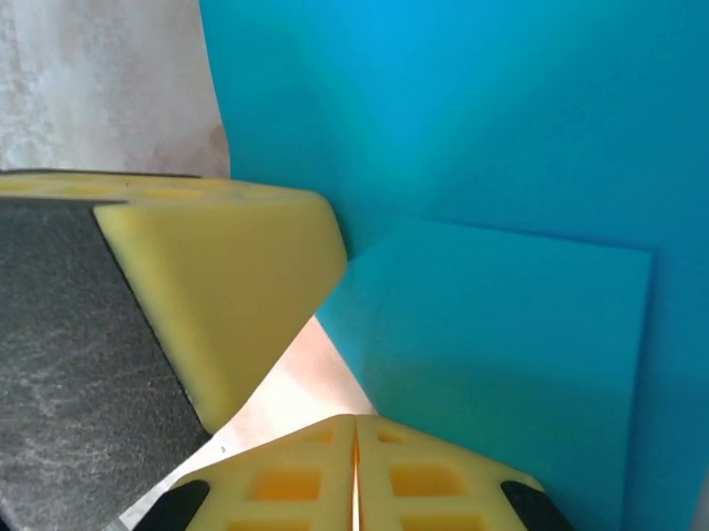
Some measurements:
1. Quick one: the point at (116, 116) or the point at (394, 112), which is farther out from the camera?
the point at (116, 116)
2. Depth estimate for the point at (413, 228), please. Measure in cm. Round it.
7 centimetres
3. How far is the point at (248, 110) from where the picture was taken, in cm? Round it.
9 centimetres
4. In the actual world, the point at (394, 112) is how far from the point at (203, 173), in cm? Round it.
7 centimetres
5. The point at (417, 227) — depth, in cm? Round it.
7 centimetres
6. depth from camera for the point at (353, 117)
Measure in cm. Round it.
7 centimetres
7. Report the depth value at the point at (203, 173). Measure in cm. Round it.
11 centimetres
